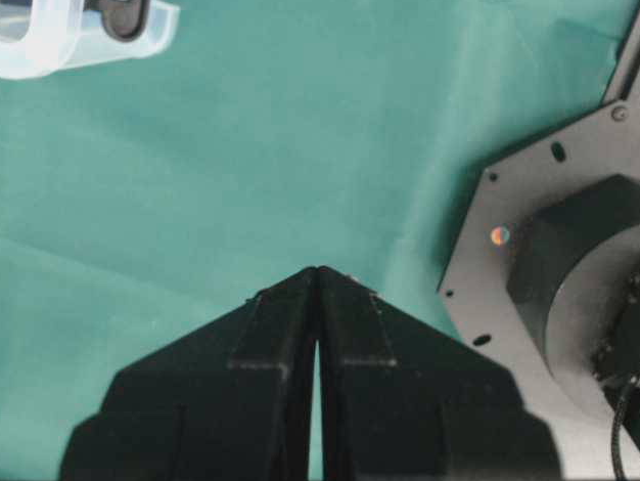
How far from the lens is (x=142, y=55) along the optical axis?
0.405 metres

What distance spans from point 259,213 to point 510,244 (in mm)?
160

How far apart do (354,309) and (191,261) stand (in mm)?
350

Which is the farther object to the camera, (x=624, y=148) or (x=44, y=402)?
(x=44, y=402)

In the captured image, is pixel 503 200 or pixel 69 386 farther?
pixel 69 386

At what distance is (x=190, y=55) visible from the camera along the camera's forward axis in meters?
0.402

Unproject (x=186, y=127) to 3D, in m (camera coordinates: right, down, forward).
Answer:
(-0.084, -0.071, 0.419)

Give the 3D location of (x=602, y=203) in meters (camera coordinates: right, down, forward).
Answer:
(0.146, -0.019, 0.345)

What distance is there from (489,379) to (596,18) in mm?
342

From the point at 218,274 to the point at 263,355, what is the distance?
36.3cm

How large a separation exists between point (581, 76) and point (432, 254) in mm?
138

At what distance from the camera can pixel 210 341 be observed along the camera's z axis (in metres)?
0.102

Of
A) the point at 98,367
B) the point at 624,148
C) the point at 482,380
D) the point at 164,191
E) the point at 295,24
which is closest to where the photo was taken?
the point at 482,380

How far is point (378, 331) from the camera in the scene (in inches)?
4.17

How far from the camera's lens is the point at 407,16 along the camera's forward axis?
38.2 centimetres

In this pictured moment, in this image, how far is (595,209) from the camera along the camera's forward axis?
0.353 metres

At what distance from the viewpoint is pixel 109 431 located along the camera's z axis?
3.11 inches

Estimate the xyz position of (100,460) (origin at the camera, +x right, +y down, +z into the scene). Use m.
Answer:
(-0.026, 0.026, 0.078)

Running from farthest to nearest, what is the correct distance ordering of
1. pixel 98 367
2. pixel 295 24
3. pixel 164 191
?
pixel 98 367 > pixel 164 191 > pixel 295 24

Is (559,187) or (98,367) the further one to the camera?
(98,367)

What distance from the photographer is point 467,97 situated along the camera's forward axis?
0.395m

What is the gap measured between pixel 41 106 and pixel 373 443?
405 millimetres

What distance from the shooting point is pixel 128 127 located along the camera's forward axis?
423 mm
